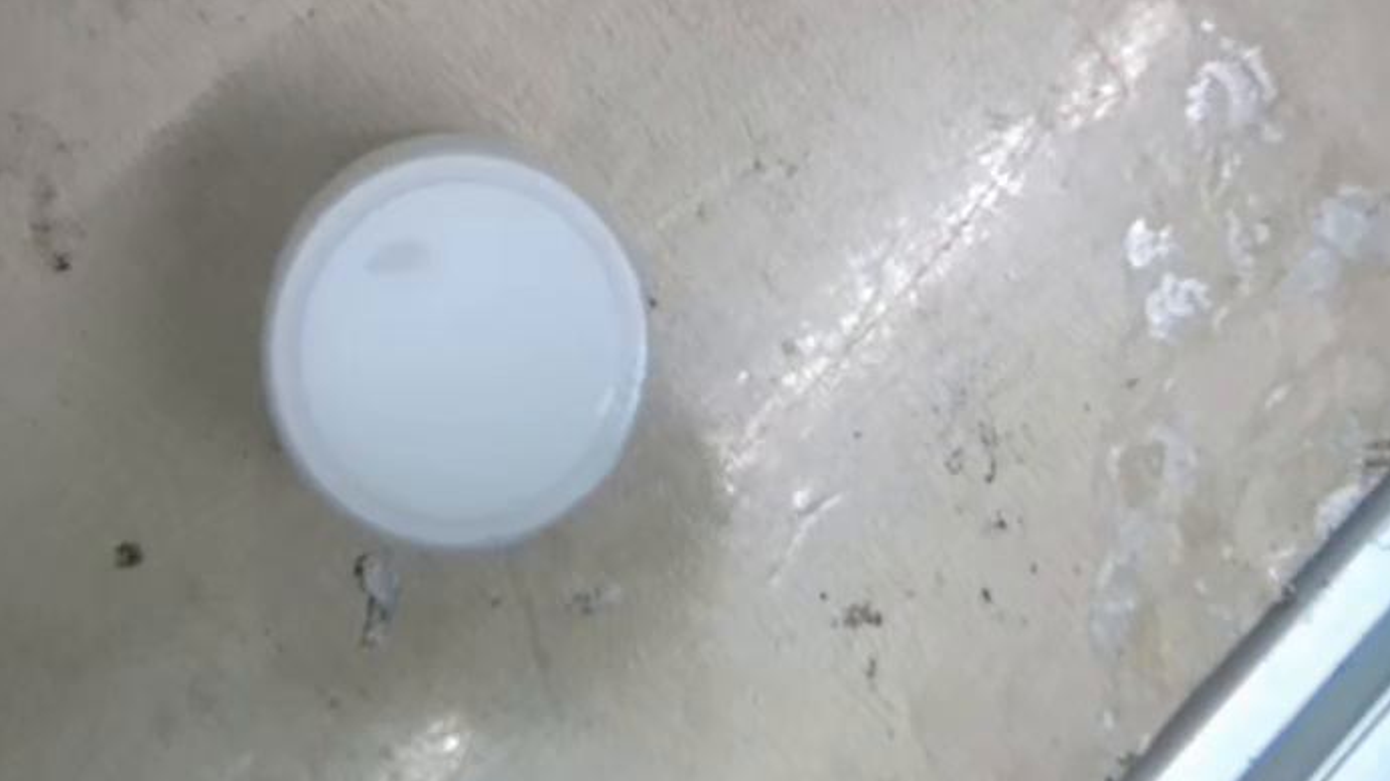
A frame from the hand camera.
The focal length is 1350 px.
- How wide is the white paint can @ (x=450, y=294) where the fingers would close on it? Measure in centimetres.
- 3.2 cm.
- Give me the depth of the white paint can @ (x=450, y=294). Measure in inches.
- 4.4 in.
